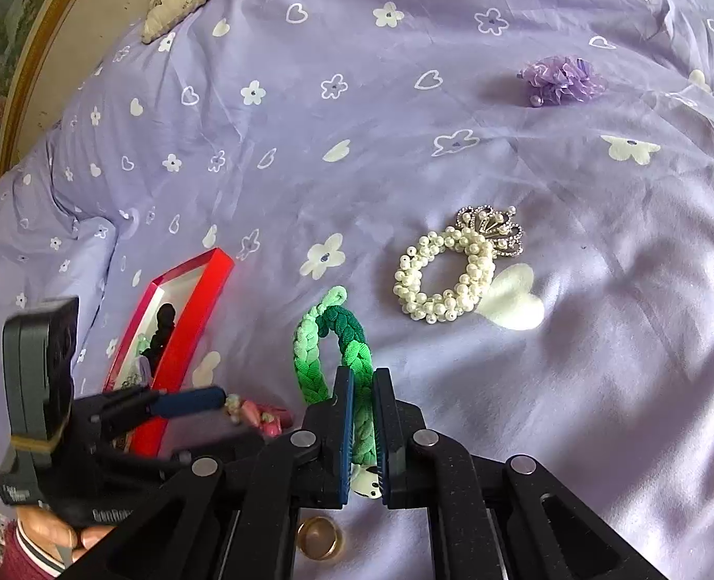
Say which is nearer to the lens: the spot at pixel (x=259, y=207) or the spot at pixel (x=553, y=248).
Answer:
the spot at pixel (x=553, y=248)
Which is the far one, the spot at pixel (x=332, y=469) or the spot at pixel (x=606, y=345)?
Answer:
the spot at pixel (x=606, y=345)
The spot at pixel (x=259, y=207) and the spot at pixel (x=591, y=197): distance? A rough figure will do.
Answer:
0.35m
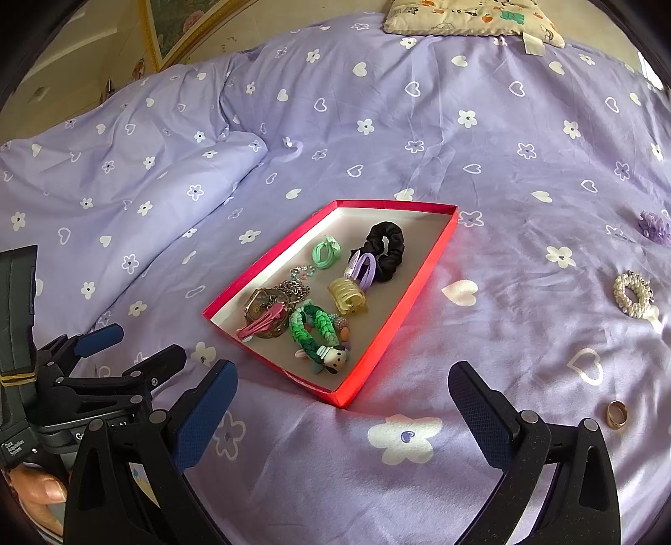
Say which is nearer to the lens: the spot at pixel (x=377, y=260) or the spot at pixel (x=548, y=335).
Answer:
the spot at pixel (x=548, y=335)
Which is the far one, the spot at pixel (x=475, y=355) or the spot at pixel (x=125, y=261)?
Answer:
the spot at pixel (x=125, y=261)
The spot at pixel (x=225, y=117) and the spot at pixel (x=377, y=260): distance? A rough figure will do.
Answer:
0.85m
